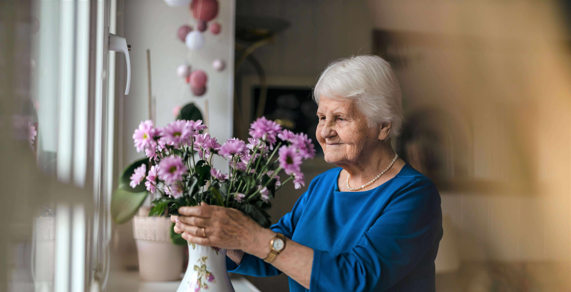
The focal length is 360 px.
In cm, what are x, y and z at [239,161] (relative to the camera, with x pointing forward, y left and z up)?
(67, 9, -3)

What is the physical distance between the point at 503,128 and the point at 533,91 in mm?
127

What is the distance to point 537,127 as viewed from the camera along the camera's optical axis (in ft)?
3.30

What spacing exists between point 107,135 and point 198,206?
0.56 m

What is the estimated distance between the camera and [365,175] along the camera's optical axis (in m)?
0.91

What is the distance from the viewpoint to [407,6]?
3.98 ft

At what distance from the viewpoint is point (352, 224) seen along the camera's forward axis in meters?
0.85

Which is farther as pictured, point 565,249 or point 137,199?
point 137,199

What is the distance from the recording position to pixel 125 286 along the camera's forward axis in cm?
121

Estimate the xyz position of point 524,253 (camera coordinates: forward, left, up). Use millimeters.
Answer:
(1020, -683, -307)

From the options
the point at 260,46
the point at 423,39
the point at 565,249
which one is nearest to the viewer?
the point at 565,249

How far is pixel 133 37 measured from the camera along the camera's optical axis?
134 cm

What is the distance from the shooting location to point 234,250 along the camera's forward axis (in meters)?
0.81

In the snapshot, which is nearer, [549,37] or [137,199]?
[549,37]

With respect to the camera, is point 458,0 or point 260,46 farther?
point 260,46

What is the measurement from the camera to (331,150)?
2.90 feet

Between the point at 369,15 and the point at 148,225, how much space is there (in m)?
1.09

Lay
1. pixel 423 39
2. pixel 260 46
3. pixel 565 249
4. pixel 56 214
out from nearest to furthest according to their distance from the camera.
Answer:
1. pixel 56 214
2. pixel 565 249
3. pixel 423 39
4. pixel 260 46

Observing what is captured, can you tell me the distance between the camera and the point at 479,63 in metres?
1.08

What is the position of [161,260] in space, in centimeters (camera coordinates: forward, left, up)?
(128, 44, -41)

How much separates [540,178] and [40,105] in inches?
46.3

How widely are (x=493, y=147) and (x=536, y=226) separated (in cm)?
25

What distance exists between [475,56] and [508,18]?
5.4 inches
